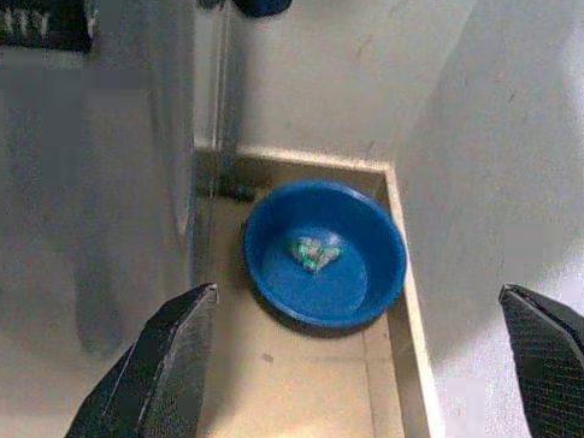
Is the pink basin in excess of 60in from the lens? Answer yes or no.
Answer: No pink basin in this image
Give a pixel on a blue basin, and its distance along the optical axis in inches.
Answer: <324, 252>, 34.1in
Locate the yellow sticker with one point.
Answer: Not in the image
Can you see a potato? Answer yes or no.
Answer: No
